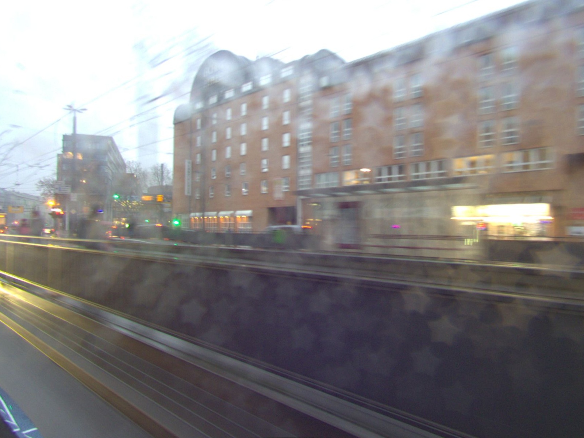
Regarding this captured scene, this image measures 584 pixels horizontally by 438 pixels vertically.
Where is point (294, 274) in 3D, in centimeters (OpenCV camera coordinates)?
(8, 173, 1165)

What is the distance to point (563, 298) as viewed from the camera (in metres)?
7.90

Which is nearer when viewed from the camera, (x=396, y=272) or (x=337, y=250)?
(x=396, y=272)

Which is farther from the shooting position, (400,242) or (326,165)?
(326,165)

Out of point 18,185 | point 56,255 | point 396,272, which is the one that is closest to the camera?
point 396,272

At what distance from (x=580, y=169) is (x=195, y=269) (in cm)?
2960

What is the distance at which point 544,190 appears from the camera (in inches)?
1117

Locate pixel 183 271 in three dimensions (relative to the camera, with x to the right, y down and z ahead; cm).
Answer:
(-373, 176, 1245)

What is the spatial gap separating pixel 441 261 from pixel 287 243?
8.21 meters

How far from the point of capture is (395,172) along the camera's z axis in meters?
41.7

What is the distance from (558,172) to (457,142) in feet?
25.7

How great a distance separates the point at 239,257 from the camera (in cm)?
1631

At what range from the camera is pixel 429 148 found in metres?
33.9

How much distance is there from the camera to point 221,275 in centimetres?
1141

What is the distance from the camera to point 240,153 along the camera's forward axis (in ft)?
170

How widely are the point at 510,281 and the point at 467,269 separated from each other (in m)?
1.07

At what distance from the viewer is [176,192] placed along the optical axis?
63.0 m

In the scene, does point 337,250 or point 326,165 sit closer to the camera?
point 337,250

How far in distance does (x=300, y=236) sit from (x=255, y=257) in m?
3.57

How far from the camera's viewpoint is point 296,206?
4437 centimetres

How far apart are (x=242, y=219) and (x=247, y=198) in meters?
3.16

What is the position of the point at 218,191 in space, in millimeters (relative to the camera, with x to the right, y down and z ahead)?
(-11043, -4049, 54784)

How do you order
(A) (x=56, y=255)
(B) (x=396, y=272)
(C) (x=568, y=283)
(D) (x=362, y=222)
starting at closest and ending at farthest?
(C) (x=568, y=283), (B) (x=396, y=272), (D) (x=362, y=222), (A) (x=56, y=255)
